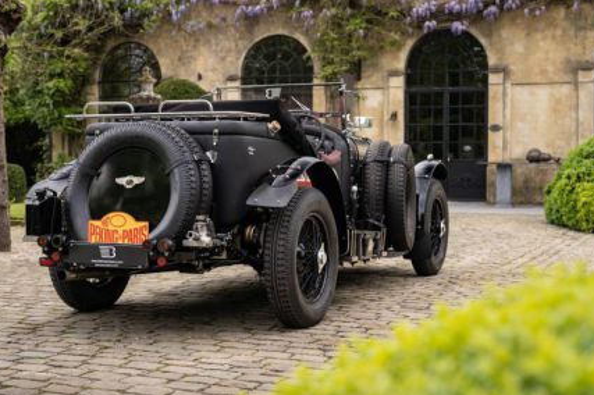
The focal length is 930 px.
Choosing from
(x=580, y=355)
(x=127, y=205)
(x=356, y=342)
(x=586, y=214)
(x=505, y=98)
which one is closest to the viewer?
(x=580, y=355)

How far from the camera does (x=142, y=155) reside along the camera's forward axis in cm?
601

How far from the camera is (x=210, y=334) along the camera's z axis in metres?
6.09

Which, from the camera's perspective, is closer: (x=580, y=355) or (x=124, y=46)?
(x=580, y=355)

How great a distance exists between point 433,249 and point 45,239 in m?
4.02

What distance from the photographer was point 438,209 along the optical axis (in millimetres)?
8947

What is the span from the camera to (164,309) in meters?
7.07

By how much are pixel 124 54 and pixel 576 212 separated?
1283cm

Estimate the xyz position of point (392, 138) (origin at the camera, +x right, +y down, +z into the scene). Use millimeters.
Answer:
(2101, -1296, 20395)

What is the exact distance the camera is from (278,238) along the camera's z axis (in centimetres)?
586

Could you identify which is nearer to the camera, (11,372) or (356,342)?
(356,342)

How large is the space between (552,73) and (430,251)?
12.0 m

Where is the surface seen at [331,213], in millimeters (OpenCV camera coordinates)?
(241, 111, 6453)

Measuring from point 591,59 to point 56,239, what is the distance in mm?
15579

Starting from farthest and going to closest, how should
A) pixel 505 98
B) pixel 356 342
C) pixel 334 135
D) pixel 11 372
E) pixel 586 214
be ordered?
pixel 505 98, pixel 586 214, pixel 334 135, pixel 11 372, pixel 356 342

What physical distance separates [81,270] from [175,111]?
50.8 inches

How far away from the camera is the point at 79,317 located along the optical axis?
6.67m

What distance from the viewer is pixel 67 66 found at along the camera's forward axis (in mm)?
21858

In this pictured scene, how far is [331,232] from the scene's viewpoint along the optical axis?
6.48 m

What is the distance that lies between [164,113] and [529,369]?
206 inches

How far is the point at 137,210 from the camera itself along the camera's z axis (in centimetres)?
596

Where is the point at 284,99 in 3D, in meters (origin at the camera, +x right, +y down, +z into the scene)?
(-0.09, -0.70, 6.60)

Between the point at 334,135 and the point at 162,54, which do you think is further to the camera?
the point at 162,54
